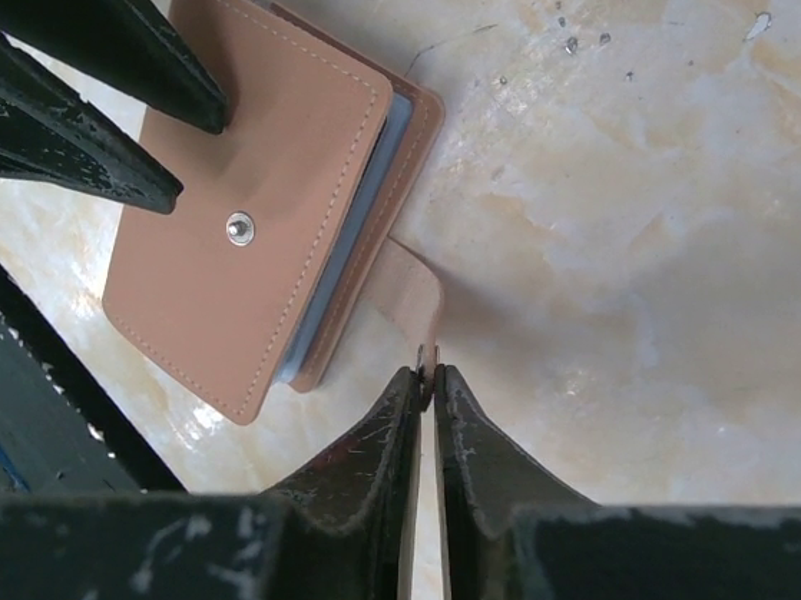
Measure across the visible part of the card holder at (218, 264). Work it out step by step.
Real span ~ 10.4 cm
Edge pixels: (245, 423), (334, 42)
Span in pixels = sqrt((334 - 245)**2 + (423 - 42)**2) = 391 px
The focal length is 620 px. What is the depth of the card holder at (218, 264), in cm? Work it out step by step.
Distance = focal length * real span / span in pixels = 620 * 10.4 / 391 = 16.5 cm
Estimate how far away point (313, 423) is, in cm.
21.0
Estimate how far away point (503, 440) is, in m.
0.098
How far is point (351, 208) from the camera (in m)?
0.163
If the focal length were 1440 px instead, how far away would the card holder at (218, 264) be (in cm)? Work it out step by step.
Distance = focal length * real span / span in pixels = 1440 * 10.4 / 391 = 38.3 cm
